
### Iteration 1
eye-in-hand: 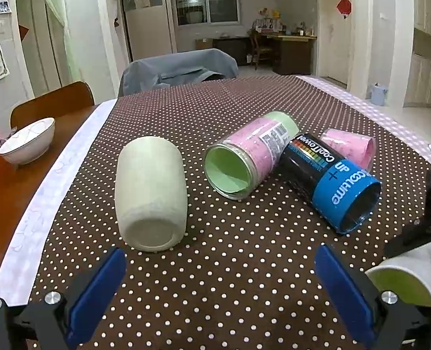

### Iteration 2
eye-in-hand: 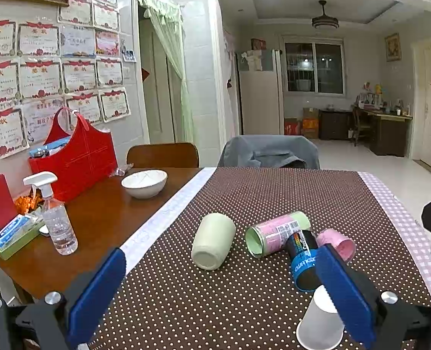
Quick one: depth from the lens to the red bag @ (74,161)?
32.8in
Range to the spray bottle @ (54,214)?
18.6in
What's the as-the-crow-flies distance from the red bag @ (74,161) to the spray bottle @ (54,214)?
17.0in
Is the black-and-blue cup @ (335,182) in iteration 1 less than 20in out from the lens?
yes
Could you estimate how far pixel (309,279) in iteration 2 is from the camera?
13.5in
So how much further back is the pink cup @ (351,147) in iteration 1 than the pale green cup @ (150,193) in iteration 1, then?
2.1in
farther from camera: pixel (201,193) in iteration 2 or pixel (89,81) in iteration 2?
pixel (89,81) in iteration 2
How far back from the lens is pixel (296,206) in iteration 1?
10.0in
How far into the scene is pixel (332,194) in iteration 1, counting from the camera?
7.8in
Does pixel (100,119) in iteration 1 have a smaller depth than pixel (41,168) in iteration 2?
yes
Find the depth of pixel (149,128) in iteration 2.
100.2in
